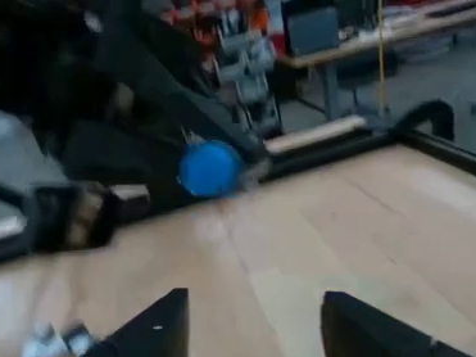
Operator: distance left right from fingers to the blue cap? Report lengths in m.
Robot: left: 0.011 m
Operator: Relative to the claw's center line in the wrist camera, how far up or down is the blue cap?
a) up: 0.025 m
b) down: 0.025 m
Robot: a
